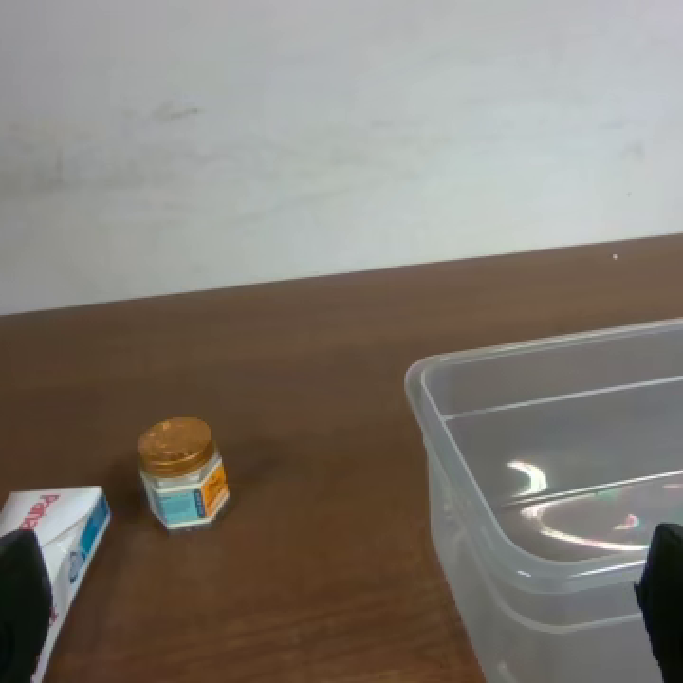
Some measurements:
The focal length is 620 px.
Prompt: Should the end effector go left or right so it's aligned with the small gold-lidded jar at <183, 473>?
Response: left

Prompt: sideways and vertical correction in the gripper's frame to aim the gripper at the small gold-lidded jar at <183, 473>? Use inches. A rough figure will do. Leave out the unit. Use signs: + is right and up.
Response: -3, -5

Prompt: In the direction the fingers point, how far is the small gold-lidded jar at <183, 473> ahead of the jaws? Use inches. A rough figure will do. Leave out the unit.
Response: 7

